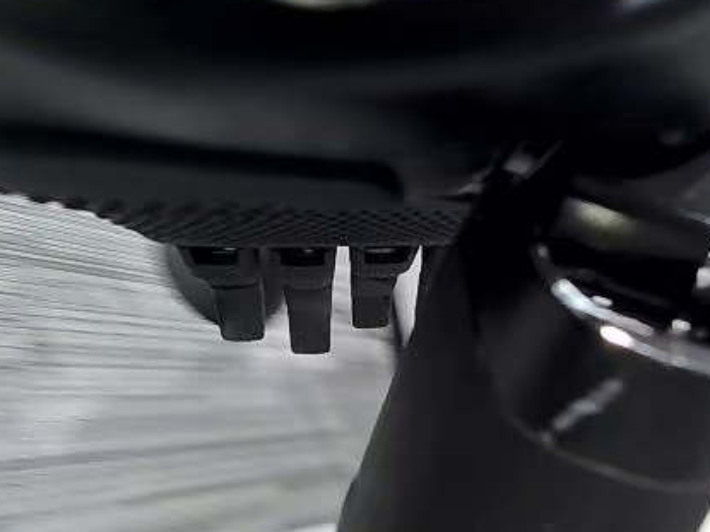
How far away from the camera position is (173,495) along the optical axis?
0.61 metres

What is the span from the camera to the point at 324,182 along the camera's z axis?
68 mm

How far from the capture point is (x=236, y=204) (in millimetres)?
73

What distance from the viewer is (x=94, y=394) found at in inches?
22.91

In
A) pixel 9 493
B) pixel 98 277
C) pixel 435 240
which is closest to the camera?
pixel 435 240

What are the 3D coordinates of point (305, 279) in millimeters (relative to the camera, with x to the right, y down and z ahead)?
(-13, 4, 133)

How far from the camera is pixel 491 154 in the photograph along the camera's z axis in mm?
66

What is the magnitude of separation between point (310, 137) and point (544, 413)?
4.7 cm

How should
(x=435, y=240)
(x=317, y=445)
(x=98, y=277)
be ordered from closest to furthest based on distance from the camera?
(x=435, y=240)
(x=98, y=277)
(x=317, y=445)

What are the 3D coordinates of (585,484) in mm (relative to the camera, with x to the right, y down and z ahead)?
(32, 30, 69)

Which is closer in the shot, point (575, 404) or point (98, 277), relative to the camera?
point (575, 404)

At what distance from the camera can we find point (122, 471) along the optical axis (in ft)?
1.89

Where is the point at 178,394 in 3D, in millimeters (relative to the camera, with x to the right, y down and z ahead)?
(-219, 160, 646)

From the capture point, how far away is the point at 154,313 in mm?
654

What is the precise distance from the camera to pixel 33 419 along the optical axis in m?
0.54

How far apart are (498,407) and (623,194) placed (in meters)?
0.03

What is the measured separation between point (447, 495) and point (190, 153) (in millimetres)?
62

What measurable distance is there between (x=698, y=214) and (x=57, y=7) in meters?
0.08

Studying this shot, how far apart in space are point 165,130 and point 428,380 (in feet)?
0.17

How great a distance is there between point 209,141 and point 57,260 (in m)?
0.62

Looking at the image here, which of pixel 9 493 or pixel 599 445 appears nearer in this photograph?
pixel 599 445

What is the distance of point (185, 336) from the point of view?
67.5 centimetres

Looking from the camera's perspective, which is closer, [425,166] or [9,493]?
[425,166]
